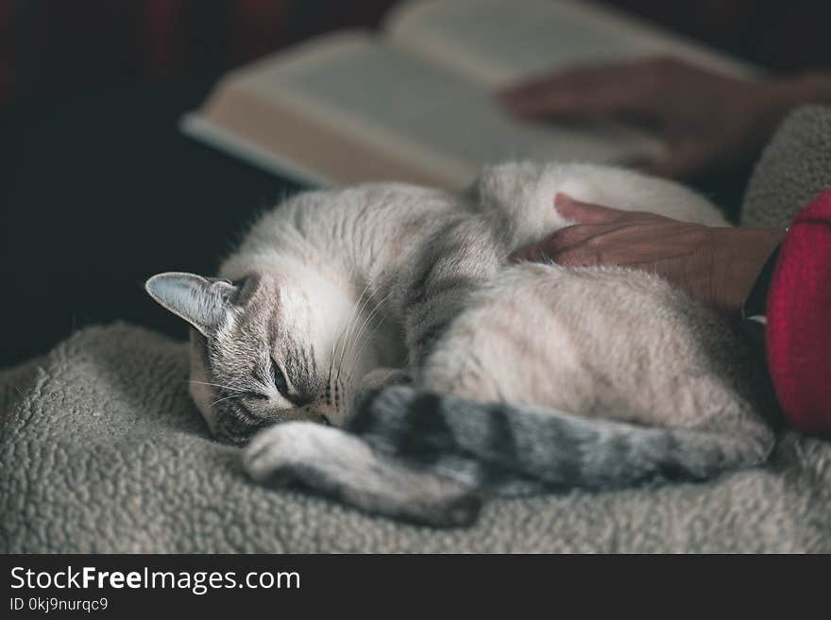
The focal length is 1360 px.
What is the distance between the camera and the spot at pixel (x=753, y=479)? A rough figure will do. 79 centimeters.
what is distance of the sleeping cat located at (x=463, y=347) to the camera
A rough figure will do. 81 centimeters.
From the camera, how far is the spot at pixel (x=123, y=366)? A rough figure will do. 96 centimeters.
Can you tell how far the spot at pixel (x=167, y=447) is from the camera? A rough figure will do. 82 centimeters.
Let me know the depth of the spot at pixel (x=584, y=316). A rough figure will do. 82 centimeters.
Give me the direct distance from the sleeping cat located at (x=463, y=347) to the spot at pixel (x=123, y=366). A rough figure will do. 28 centimeters.
